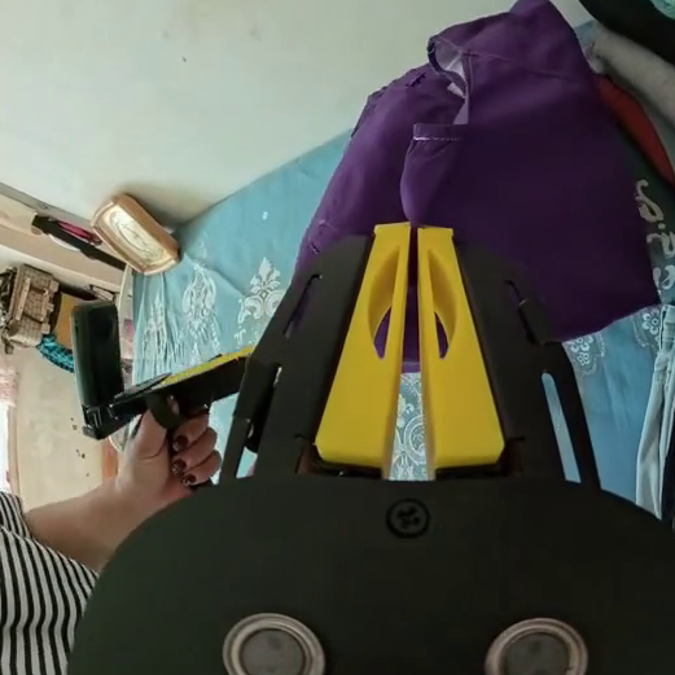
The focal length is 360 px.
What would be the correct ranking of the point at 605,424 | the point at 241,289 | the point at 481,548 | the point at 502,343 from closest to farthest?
1. the point at 481,548
2. the point at 502,343
3. the point at 605,424
4. the point at 241,289

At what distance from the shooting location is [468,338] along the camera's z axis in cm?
8.0

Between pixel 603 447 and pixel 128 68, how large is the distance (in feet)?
3.418

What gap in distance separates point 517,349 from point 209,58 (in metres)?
0.766

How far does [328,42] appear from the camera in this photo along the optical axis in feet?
1.650

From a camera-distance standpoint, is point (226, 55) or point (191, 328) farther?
point (191, 328)

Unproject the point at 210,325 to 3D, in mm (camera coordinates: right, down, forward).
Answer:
(-356, -21, 1011)

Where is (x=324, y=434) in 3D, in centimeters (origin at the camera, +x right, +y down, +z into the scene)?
(-0.3, 1.9, 7.1)

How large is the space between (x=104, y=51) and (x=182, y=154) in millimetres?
370

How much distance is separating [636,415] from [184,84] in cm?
96.8

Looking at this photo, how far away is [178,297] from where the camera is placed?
1.186m

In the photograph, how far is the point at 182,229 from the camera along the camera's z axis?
4.098ft

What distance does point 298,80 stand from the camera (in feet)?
1.978

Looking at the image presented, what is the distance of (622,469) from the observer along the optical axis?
1.143ft

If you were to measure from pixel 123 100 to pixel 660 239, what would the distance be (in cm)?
105.2

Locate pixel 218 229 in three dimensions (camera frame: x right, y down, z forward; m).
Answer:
(-0.372, -0.309, 1.057)

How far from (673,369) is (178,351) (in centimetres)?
120.7

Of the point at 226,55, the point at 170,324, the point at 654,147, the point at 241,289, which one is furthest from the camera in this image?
the point at 170,324

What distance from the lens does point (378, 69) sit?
22.07 inches

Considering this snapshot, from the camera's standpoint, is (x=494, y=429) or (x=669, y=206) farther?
(x=669, y=206)

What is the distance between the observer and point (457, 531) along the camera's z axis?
5.0 centimetres

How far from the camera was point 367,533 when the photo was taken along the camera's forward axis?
5.3 cm

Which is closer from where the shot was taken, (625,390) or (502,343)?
(502,343)
